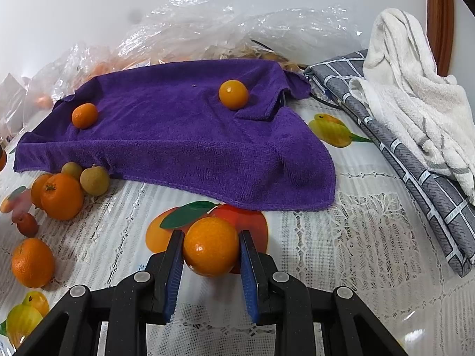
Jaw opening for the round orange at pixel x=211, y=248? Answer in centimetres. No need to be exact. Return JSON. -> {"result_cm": 3}
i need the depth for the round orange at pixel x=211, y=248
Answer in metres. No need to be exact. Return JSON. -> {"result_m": 0.10}
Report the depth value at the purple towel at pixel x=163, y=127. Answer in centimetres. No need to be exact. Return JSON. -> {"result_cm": 23}
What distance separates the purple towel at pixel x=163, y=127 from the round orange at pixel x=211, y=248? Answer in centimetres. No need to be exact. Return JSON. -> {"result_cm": 17}
